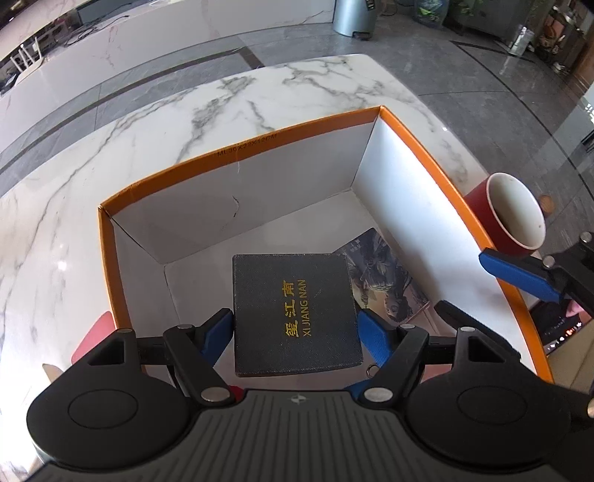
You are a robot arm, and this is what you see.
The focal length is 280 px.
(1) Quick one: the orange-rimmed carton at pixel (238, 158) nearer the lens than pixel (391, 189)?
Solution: yes
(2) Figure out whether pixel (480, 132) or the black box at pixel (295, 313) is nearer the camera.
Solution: the black box at pixel (295, 313)
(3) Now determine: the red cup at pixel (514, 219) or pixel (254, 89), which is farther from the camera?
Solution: pixel (254, 89)
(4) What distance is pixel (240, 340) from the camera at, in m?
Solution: 0.134 m
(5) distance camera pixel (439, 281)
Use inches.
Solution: 8.1 in
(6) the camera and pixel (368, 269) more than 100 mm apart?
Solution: yes
